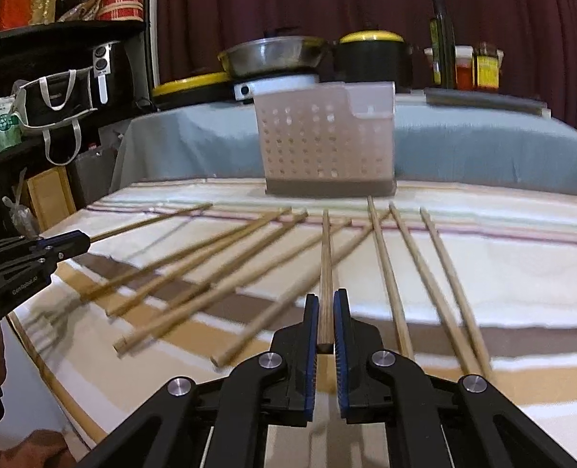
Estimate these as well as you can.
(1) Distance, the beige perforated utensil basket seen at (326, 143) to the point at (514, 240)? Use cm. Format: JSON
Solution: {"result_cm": 25}
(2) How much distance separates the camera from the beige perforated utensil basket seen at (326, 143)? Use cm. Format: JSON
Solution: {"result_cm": 36}
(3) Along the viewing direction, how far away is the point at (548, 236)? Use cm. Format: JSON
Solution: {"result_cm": 21}
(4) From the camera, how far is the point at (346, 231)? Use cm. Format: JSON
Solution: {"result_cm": 29}
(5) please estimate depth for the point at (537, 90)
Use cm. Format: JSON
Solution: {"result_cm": 63}
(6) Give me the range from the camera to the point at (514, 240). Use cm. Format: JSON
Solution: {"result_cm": 22}
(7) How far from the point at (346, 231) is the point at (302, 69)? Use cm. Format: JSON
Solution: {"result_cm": 61}
